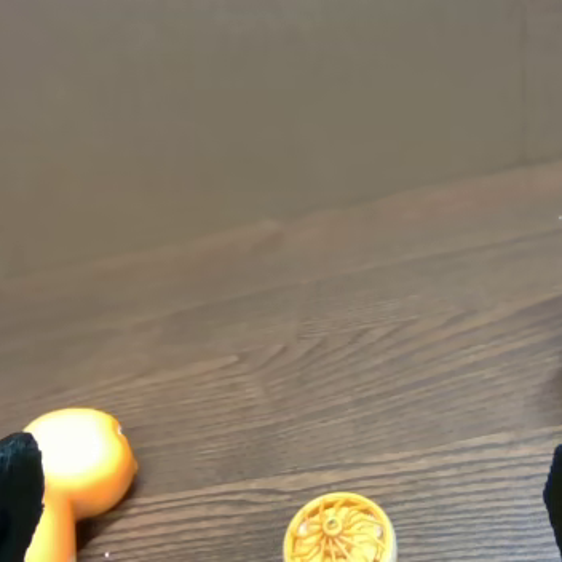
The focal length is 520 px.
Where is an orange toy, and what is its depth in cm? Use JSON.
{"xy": [75, 457], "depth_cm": 27.8}
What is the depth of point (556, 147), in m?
0.580
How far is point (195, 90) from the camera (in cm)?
53.9
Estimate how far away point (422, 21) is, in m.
0.512
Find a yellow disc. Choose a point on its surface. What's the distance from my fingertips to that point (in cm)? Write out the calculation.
Where the fingertips would meet: at (294, 459), depth: about 9.5 cm
Yellow disc: at (340, 532), depth: about 23.5 cm
Forward = object depth - fingertip depth = 23.5 - 9.5 = 14.0 cm
Right of the fingertips: about 2.0 cm
Down from the fingertips: about 8.3 cm
Total distance = sqrt(forward^2 + right^2 + down^2) = sqrt(14.0^2 + 2.0^2 + 8.3^2) = 16.4 cm
